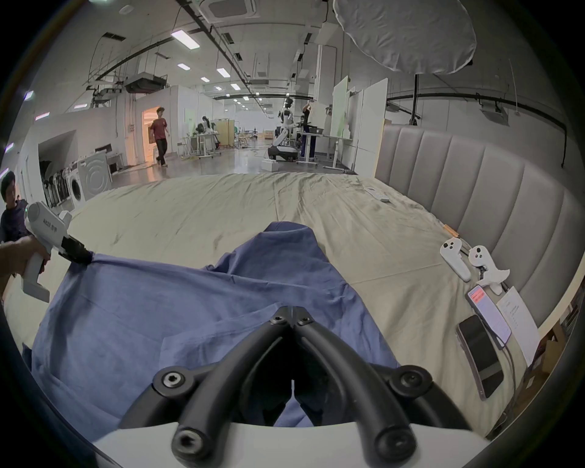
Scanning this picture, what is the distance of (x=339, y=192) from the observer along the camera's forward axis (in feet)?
2.136

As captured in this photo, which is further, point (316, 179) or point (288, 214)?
point (316, 179)

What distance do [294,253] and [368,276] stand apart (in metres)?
0.139

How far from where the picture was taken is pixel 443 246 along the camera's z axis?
35.1 cm

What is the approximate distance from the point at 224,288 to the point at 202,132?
248.12 inches

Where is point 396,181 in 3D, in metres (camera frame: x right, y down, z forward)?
(0.524, -0.268, 0.745)

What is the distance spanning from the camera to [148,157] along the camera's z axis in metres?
4.747

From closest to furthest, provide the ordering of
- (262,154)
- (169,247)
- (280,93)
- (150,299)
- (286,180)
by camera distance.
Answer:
1. (150,299)
2. (169,247)
3. (286,180)
4. (262,154)
5. (280,93)

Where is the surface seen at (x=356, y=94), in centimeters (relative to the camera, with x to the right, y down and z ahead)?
(132.9, -294.4, 269.7)

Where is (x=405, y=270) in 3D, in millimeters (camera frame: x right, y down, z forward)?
(229, 73, 297)

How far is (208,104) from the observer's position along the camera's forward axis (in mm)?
5211

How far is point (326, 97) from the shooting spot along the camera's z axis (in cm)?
426.9

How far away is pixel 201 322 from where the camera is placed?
7.52 inches

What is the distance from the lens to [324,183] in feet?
2.457

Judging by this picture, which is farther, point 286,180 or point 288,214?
point 286,180

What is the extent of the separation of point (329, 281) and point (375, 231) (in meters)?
0.239

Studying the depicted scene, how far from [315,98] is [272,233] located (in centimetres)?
598.3

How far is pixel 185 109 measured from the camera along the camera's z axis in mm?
4710

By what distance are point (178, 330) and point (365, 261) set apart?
33.6cm

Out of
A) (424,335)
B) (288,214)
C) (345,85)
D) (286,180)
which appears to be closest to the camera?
(424,335)

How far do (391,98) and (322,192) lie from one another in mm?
9668

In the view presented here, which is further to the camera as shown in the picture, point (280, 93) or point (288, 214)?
point (280, 93)

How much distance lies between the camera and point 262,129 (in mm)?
6022
